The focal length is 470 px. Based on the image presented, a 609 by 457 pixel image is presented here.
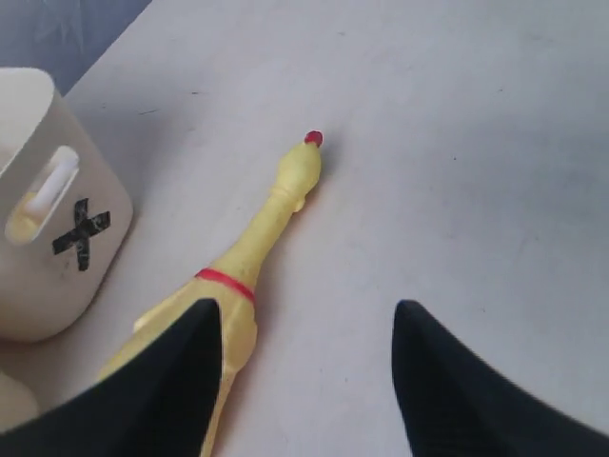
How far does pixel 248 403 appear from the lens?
0.325m

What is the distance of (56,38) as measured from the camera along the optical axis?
0.656 metres

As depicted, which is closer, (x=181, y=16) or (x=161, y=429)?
(x=161, y=429)

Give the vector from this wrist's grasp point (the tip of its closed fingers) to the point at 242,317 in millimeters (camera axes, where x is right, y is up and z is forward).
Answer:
(-42, -41, 191)

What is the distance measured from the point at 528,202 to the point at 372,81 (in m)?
0.202

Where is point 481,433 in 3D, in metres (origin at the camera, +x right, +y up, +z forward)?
(0.024, -0.031, 0.065)

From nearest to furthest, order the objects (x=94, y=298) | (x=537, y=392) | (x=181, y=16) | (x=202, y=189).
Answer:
1. (x=537, y=392)
2. (x=94, y=298)
3. (x=202, y=189)
4. (x=181, y=16)

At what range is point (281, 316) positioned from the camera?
1.169ft

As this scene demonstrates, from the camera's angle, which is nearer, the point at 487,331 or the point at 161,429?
the point at 161,429

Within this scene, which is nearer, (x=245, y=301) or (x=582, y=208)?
(x=245, y=301)

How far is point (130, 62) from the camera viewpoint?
606mm

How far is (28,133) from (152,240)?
0.146 m

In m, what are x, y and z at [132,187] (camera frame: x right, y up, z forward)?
(-0.170, 0.020, 0.470)

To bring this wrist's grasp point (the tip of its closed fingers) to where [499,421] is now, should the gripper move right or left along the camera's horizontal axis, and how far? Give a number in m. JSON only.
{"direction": "right", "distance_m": 0.026}

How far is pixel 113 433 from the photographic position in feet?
0.207

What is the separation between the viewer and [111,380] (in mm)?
79

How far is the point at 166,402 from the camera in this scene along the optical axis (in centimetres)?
7.8

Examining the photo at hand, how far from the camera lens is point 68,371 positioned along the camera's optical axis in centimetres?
36.9

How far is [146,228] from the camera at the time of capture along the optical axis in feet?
1.431

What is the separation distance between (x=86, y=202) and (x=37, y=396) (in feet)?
0.495

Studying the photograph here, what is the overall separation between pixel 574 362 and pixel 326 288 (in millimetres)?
168

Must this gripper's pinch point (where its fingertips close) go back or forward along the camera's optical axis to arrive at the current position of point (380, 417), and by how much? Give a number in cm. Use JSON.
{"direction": "forward", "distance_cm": 18.2}

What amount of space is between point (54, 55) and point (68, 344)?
0.448 metres

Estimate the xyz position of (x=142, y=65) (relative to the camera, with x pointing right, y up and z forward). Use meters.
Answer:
(-0.204, 0.180, 0.596)

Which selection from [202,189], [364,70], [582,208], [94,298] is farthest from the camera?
[364,70]

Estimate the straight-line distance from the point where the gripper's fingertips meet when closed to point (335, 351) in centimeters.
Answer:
22.4

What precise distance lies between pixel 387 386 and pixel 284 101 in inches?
12.07
